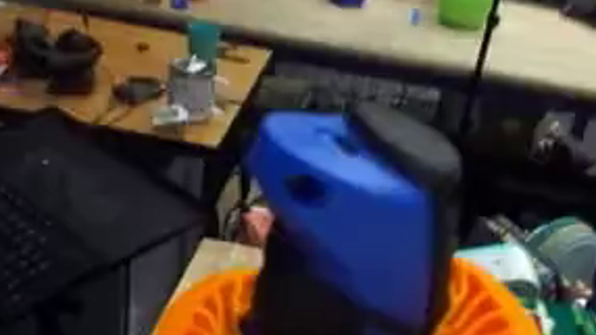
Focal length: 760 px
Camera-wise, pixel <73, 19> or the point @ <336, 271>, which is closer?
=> point @ <336, 271>
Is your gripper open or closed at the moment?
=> It looks partly open, with the blue and black object between its orange fingers.
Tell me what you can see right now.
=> I see a blurry blue and black object up close between orange ribbed gripper parts, with a dark laptop on the left, a wooden table holding a metal can and other items, and a long pale countertop along the back.
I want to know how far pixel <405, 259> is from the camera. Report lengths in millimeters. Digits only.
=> 151
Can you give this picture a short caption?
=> A blue and black object in front of orange gripper fingers in a cluttered workspace.
